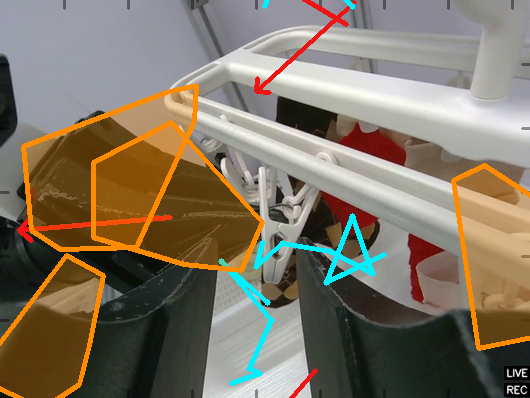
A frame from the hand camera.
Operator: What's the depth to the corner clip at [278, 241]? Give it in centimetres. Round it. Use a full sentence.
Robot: The corner clip at [278, 241] sits 18 centimetres from the camera.
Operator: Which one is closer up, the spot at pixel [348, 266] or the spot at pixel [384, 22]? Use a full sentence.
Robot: Of the spot at pixel [384, 22] and the spot at pixel [348, 266], the one nearer the lens is the spot at pixel [348, 266].
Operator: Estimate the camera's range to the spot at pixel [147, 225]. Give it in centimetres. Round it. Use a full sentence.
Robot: From where the picture was taken, the spot at pixel [147, 225] is about 17 centimetres away.
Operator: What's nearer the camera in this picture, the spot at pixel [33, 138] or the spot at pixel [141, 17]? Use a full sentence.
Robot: Measured from the camera, the closer of the spot at pixel [33, 138] and the spot at pixel [141, 17] is the spot at pixel [33, 138].
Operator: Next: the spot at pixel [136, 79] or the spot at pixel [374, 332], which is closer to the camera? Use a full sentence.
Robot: Depth-wise, of the spot at pixel [136, 79] and the spot at pixel [374, 332], the nearer is the spot at pixel [374, 332].
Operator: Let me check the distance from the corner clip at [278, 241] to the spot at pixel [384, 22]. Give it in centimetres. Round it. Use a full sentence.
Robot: In the real scene, the corner clip at [278, 241] and the spot at pixel [384, 22] are separated by 70 centimetres, point to point.
